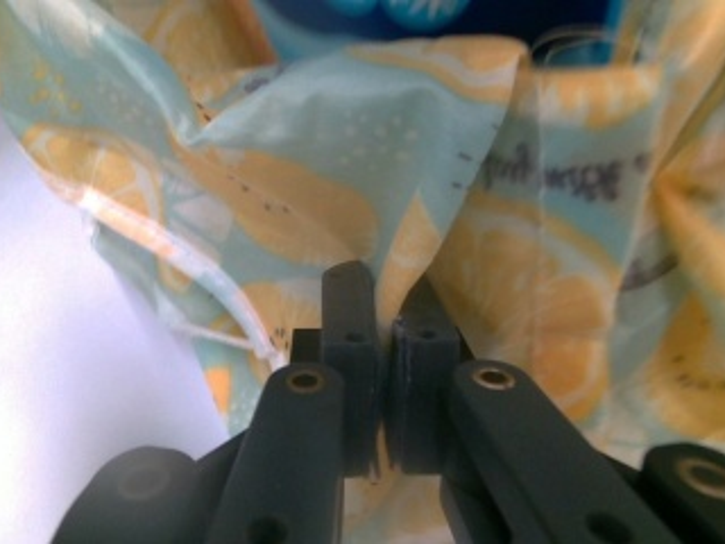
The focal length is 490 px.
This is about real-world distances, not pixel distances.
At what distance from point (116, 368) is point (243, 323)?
7.1 centimetres

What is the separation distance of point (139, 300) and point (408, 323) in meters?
0.138

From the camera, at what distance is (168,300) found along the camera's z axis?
0.168 meters

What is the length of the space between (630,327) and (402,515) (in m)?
0.064

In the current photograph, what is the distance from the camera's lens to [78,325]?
0.610ft

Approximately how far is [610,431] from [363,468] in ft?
0.201

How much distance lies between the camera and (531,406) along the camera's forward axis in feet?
0.213

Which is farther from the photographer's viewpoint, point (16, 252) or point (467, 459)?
point (16, 252)

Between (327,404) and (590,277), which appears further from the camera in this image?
(590,277)

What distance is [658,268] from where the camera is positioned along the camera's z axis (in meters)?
0.106

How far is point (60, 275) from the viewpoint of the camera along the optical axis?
0.647 ft

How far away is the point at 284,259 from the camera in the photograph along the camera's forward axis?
0.414 ft

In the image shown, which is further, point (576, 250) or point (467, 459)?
point (576, 250)

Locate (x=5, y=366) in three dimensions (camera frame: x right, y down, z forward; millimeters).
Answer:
(-143, 38, 186)

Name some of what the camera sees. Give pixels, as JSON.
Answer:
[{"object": "fabric", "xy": [356, 171]}]

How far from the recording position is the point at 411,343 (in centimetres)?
7.6

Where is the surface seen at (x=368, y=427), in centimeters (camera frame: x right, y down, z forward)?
(0.1, 2.5, 7.8)

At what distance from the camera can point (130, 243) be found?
17.3cm
